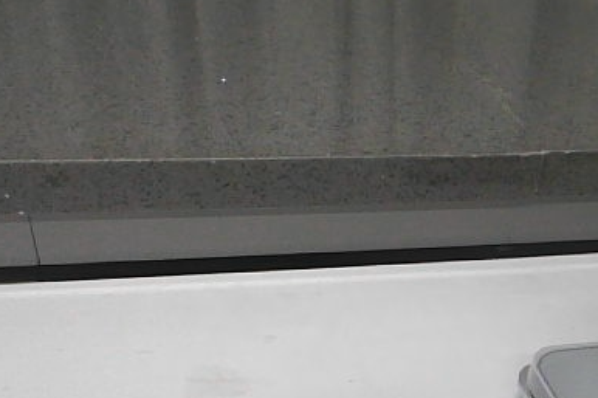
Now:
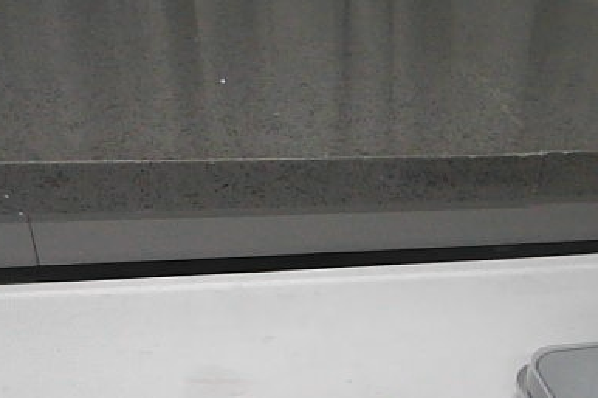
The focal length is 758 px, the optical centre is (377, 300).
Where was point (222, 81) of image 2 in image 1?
[223, 80]
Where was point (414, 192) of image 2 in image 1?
[415, 192]
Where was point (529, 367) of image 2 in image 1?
[530, 367]
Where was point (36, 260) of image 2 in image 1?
[36, 260]
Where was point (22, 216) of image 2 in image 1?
[23, 215]
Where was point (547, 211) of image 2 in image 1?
[549, 211]
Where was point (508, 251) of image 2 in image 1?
[510, 251]
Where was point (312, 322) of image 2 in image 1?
[313, 322]
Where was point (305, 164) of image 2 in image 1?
[307, 164]
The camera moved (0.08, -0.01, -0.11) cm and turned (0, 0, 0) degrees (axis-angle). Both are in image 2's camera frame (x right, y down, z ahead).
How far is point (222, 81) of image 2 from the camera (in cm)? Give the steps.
In image 1: (223, 80)
Lens distortion: small
Corrected for the turn = (223, 80) rotated by (0, 0, 0) degrees = (223, 80)
Disparity in x = 223 - 222 = 1 px, too small to triangulate
Depth by eye: about 65.3 cm
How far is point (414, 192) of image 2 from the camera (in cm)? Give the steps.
In image 1: (415, 192)
Lens distortion: small
Corrected for the turn = (415, 192) rotated by (0, 0, 0) degrees = (415, 192)
Disparity in x = 415 - 414 = 1 px, too small to triangulate
Depth by eye: about 56.7 cm
